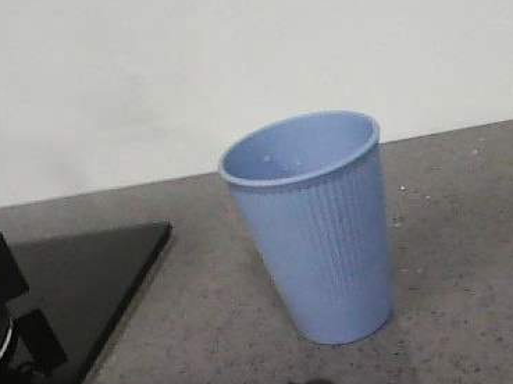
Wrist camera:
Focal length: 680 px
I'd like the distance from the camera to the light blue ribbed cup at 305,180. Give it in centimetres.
29.5 centimetres
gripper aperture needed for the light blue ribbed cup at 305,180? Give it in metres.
0.065 metres
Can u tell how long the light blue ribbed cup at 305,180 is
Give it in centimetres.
12.0 centimetres
